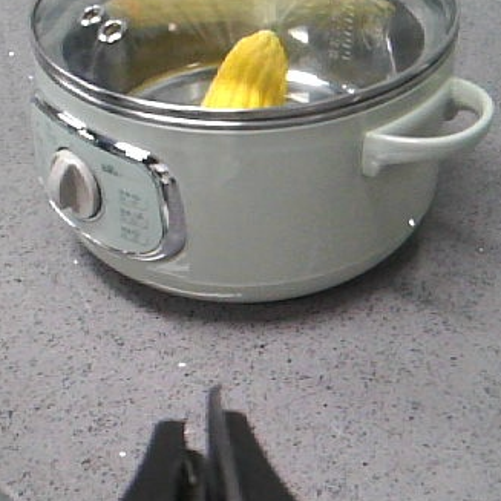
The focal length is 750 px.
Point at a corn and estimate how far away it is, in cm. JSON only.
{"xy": [248, 80], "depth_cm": 46.3}
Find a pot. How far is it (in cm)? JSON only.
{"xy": [276, 201], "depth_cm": 37.0}
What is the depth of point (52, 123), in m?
0.397
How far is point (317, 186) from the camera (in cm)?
36.8
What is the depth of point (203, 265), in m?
0.400
